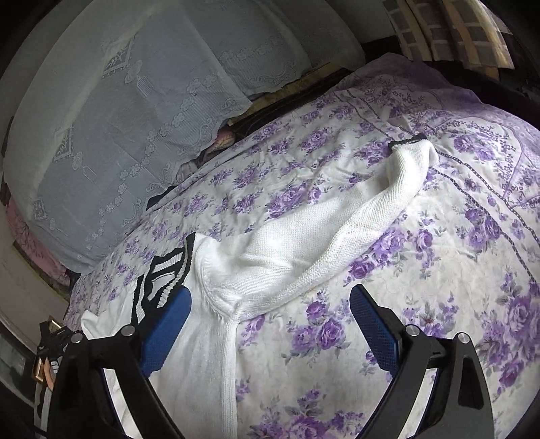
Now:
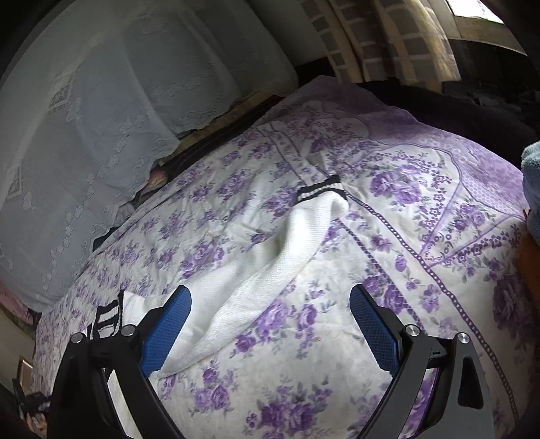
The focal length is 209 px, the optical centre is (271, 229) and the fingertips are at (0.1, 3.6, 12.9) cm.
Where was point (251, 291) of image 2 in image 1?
[373, 213]
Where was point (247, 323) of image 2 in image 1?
[367, 245]
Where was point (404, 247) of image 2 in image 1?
[491, 191]
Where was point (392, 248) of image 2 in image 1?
[482, 190]
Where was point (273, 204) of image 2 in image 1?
[366, 154]
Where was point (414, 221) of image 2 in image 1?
[495, 172]
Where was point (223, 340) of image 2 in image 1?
[342, 263]
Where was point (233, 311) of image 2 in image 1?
[356, 230]
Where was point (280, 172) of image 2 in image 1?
[364, 131]
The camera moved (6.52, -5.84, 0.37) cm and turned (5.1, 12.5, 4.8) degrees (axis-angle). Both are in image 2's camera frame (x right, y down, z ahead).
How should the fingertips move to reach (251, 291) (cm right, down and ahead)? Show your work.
In image 1: (373, 213)
Lens distortion: too large to triangulate
Estimated depth ~ 17.2 cm
Right of the camera ~ -1.7 cm
Down from the camera ~ 5.3 cm
From the fingertips = (right, down, depth) - fingertips = (-1.7, 5.3, 17.2) - (0.1, 3.6, 12.9) = (-1.8, 1.7, 4.3) cm
Would the fingertips close on that exact spot? no
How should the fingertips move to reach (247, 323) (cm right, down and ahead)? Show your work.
In image 1: (367, 245)
Lens distortion: too large to triangulate
Estimated depth ~ 16.6 cm
Right of the camera ~ -2.1 cm
Down from the camera ~ 8.1 cm
From the fingertips = (right, down, depth) - fingertips = (-2.1, 8.1, 16.6) - (0.1, 3.6, 12.9) = (-2.2, 4.5, 3.7) cm
Would the fingertips close on that exact spot? no
